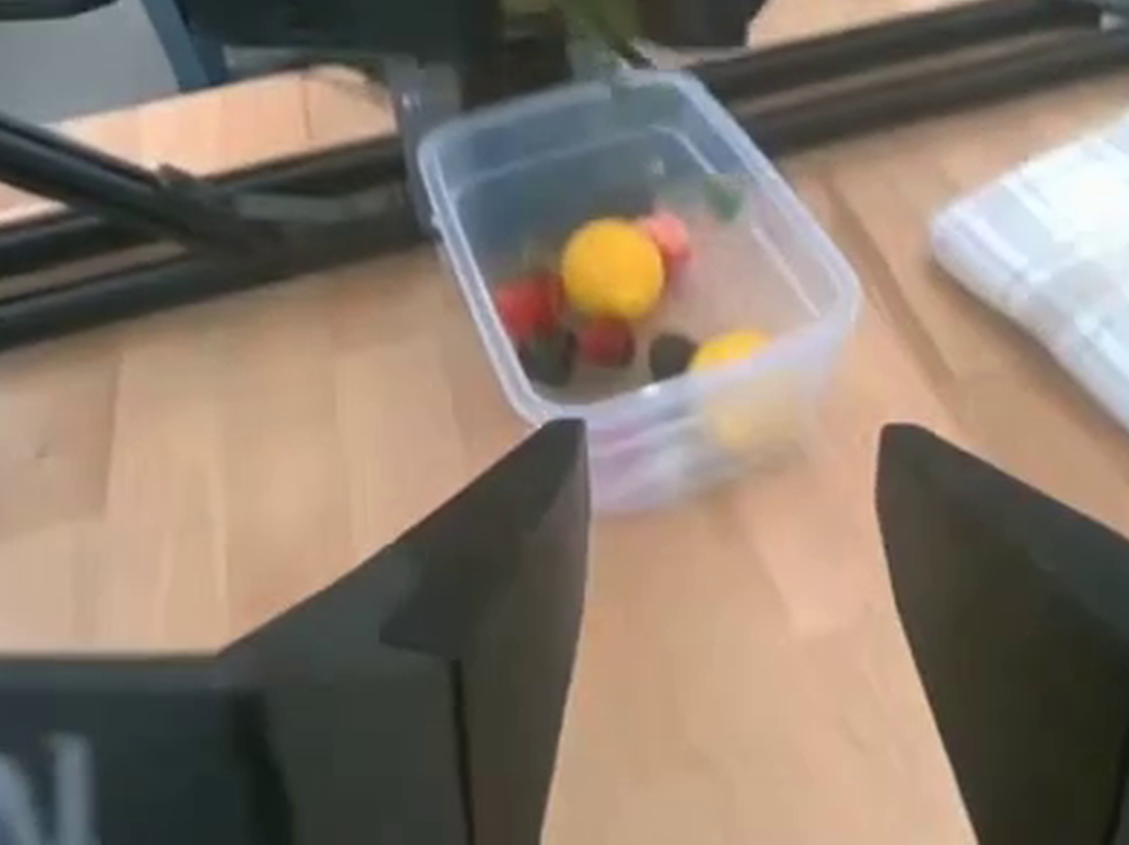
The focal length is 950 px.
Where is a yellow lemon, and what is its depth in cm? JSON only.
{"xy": [609, 256], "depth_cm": 39.5}
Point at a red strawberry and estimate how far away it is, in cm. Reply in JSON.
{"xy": [531, 305], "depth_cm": 39.8}
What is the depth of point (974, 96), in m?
0.51
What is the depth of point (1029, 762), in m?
0.07
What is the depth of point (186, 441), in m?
0.39
